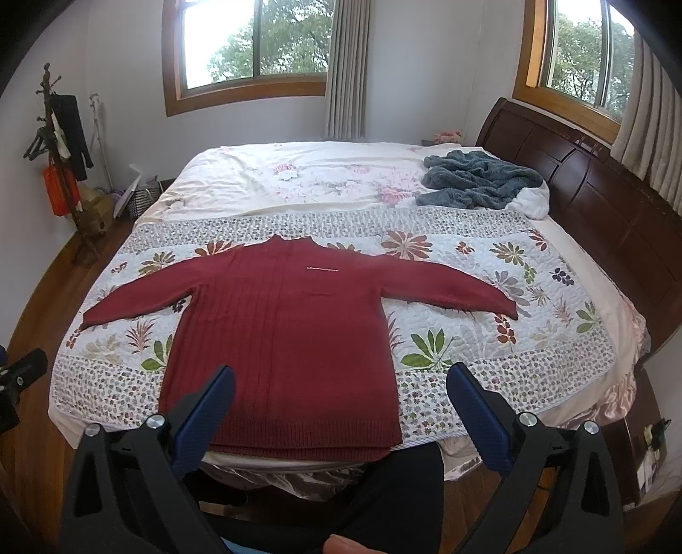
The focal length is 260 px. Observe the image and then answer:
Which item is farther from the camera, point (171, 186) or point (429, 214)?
point (171, 186)

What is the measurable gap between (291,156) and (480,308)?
4.139ft

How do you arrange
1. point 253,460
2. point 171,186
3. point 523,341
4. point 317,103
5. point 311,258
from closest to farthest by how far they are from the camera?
point 253,460
point 523,341
point 311,258
point 171,186
point 317,103

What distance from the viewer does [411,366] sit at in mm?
508

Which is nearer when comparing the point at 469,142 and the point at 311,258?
the point at 311,258

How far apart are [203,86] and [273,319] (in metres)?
2.220

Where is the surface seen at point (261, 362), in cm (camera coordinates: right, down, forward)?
(-15.8, 13.8, 49.3)

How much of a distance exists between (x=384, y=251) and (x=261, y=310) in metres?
0.394

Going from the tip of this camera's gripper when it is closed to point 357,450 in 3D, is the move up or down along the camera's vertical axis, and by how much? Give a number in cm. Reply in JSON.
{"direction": "down", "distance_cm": 22.6}

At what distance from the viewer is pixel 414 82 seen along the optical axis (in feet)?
5.004

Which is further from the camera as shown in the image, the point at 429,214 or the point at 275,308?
the point at 429,214

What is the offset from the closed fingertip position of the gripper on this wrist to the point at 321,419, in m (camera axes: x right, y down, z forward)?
(-0.036, 0.185, 0.288)

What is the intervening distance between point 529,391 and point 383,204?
80.6 cm

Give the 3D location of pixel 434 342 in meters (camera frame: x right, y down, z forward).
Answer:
(0.204, 0.111, 0.547)

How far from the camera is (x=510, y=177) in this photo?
0.986m

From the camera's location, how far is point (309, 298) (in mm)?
618

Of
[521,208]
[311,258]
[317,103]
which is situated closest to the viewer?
[311,258]

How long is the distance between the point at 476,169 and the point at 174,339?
4.372 feet

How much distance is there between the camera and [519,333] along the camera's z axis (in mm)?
550

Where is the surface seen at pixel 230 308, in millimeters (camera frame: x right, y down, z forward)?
(-263, 38, 585)

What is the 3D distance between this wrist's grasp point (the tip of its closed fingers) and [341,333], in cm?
42.2

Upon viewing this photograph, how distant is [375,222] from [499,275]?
0.447 metres

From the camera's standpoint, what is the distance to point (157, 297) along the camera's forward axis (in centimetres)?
59.1

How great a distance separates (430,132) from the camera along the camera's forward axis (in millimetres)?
1865

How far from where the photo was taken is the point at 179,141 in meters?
1.710

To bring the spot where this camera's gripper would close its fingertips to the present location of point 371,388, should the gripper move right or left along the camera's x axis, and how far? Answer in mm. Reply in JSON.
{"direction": "right", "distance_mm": 54}

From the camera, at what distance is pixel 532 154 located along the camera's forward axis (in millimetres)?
1050
